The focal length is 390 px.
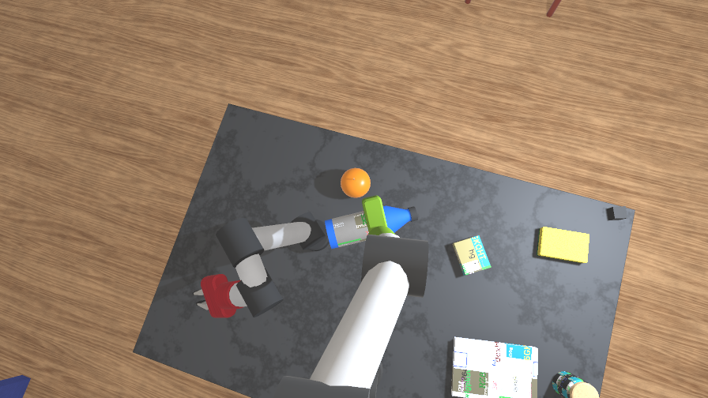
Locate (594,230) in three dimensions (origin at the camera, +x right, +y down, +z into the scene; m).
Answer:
(0.624, 0.081, 1.020)

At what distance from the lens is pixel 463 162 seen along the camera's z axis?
173.5 cm

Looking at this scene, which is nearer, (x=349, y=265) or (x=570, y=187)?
(x=349, y=265)

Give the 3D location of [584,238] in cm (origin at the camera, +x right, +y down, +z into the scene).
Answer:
(58.1, 9.9, 99.1)

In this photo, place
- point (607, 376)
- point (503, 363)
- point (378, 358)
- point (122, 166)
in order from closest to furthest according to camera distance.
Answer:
point (378, 358) → point (503, 363) → point (607, 376) → point (122, 166)

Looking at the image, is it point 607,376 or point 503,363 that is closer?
point 503,363

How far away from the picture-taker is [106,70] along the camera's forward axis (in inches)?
79.12

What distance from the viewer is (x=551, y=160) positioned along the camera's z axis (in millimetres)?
1699

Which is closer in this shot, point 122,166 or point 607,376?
point 607,376

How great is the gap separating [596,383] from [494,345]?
25.6cm

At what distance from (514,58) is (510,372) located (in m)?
1.416

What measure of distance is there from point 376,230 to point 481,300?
0.508 meters

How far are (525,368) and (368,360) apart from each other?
0.723 meters

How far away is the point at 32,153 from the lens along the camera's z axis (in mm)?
1955

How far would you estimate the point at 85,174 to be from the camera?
190.3 centimetres

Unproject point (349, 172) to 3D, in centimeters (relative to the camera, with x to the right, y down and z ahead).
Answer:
(-1.2, -7.0, 104.4)

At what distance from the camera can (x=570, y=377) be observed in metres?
0.900

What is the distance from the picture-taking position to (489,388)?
3.120 feet

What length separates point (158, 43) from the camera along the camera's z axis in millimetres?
2012

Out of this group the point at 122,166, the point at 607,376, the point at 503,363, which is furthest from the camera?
the point at 122,166

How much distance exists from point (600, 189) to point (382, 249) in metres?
1.518

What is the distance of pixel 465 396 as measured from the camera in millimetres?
953

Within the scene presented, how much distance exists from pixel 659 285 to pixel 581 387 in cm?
100.7
